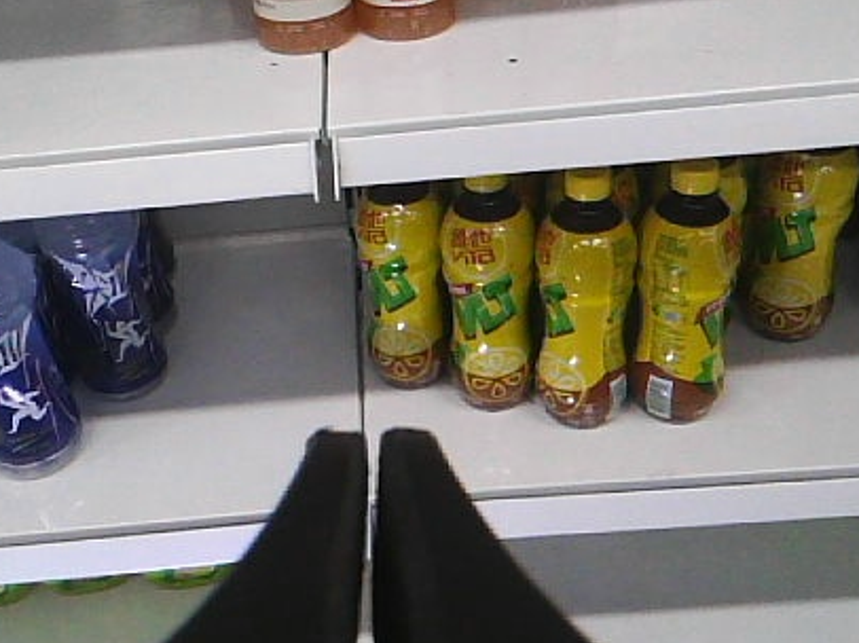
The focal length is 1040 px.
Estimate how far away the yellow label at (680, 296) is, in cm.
68.1
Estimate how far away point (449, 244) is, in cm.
73.2
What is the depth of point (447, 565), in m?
0.087
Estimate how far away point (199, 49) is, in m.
0.675
